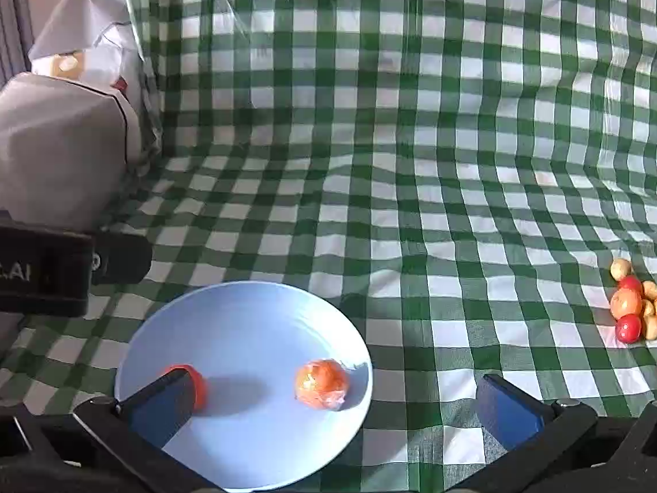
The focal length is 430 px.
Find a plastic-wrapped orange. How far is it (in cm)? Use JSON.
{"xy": [321, 383], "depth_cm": 29.1}
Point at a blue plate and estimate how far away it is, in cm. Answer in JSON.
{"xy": [247, 309], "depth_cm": 36.5}
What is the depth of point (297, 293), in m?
0.37
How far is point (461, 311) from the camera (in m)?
0.39
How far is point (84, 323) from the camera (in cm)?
35.3
